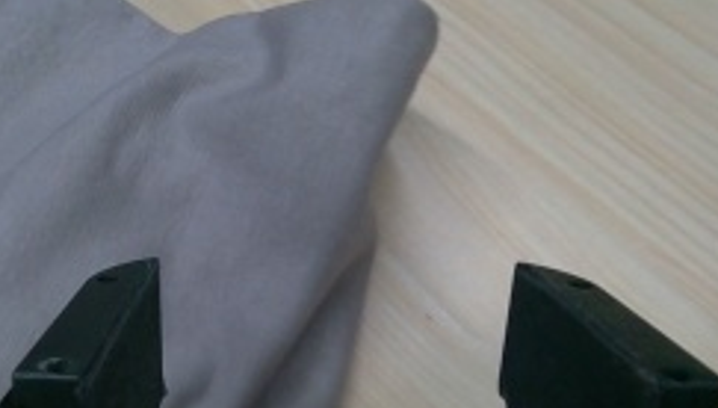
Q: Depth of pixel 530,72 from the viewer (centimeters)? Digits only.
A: 23.1
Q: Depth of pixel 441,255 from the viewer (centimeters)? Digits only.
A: 19.1
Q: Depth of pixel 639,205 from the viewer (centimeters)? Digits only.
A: 20.4
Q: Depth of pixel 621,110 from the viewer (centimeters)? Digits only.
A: 22.4
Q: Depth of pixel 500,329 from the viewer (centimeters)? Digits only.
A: 18.0
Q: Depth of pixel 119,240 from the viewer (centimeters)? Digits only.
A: 14.8
